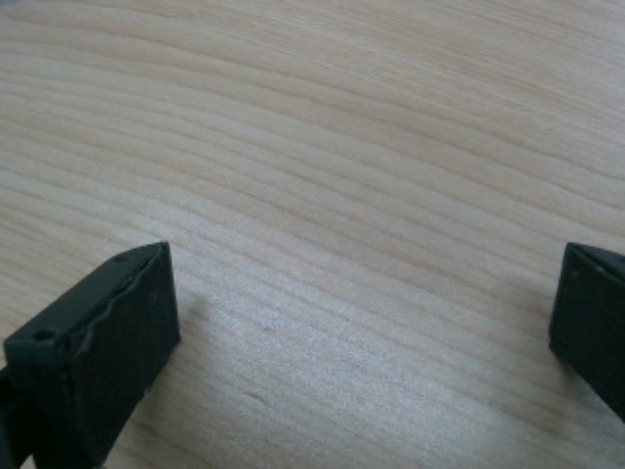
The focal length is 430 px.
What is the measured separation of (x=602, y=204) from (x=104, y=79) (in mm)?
153

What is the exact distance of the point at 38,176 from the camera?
12.0 centimetres

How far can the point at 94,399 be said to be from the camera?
61 millimetres

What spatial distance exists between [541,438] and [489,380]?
0.015 meters

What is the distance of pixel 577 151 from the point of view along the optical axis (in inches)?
4.67

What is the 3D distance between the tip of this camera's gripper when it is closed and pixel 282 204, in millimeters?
25

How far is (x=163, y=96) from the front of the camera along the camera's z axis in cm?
13.4

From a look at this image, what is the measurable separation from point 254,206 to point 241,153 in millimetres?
18

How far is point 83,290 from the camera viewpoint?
6.7 cm

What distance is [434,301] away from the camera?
0.327ft

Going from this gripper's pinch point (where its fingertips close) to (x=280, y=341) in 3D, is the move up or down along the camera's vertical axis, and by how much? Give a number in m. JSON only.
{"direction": "down", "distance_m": 0.018}

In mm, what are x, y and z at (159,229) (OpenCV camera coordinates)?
(-40, -1, 111)

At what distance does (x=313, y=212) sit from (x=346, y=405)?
0.048m

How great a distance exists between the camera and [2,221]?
0.114 meters

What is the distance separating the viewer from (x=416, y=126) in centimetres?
12.5

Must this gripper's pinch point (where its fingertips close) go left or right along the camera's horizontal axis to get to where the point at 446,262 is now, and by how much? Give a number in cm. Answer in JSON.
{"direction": "right", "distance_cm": 2.0}

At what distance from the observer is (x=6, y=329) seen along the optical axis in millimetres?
100

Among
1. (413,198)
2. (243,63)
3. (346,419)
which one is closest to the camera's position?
(346,419)

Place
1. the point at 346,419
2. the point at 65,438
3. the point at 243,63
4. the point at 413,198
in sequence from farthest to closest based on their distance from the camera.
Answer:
the point at 243,63
the point at 413,198
the point at 346,419
the point at 65,438

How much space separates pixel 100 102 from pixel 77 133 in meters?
0.013

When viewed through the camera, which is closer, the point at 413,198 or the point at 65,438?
the point at 65,438

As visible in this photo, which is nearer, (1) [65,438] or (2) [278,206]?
(1) [65,438]

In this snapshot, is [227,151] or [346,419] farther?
[227,151]

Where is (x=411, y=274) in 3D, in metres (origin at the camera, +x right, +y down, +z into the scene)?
(0.024, 0.010, 0.103)

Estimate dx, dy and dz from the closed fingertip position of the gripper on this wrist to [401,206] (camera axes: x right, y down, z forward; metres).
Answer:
(0.011, -0.014, 0.000)

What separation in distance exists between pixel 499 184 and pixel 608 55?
0.070 metres

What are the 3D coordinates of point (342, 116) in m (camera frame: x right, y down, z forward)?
(0.009, -0.036, 0.128)
